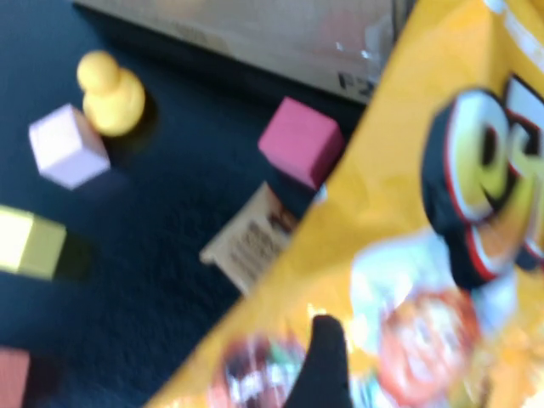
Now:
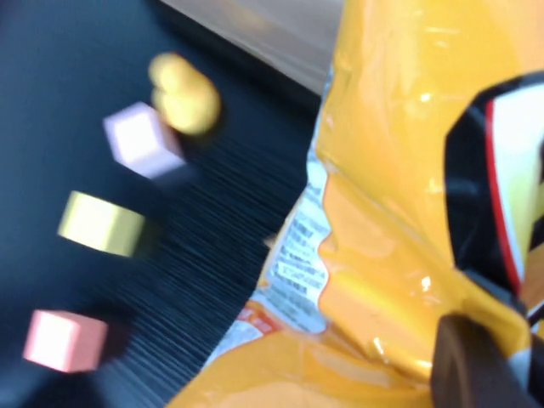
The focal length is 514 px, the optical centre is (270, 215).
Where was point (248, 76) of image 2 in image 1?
[175, 69]
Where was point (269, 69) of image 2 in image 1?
[198, 60]
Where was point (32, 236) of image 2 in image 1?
out of view
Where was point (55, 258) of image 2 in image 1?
out of view
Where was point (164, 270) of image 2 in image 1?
[93, 287]
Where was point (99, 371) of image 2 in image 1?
out of view
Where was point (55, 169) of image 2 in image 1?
out of view
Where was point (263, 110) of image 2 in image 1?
[193, 104]
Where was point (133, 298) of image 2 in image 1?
[58, 322]
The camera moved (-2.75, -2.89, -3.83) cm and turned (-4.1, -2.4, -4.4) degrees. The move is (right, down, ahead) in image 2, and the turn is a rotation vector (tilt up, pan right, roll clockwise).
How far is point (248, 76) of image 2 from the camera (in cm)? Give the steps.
Same point in image 1: (175, 69)
Lens distortion: small
With the camera's turn undone = (175, 69) rotated by (4.1, 2.4, 4.4) degrees = (208, 23)
Disparity in y = 23 - 76 = -53 px
Pixels from centre = 23 - 215 = -192 px
Depth = (focal length * move down - pixels from centre * move ahead) / disparity = (514 * (-2.89) - (-192) * (-3.83)) / (-53) = (-1485.46 - 735.36) / (-53) = -2220.82 / (-53) = 41.9 cm
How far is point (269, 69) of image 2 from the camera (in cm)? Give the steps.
Same point in image 1: (198, 60)
Lens distortion: small
With the camera's turn undone = (198, 60) rotated by (4.1, 2.4, 4.4) degrees = (232, 15)
Disparity in y = 15 - 69 = -54 px
Pixels from centre = 15 - 215 = -200 px
Depth = (focal length * move down - pixels from centre * move ahead) / disparity = (514 * (-2.89) - (-200) * (-3.83)) / (-54) = (-1485.46 - 766) / (-54) = -2251.46 / (-54) = 41.7 cm
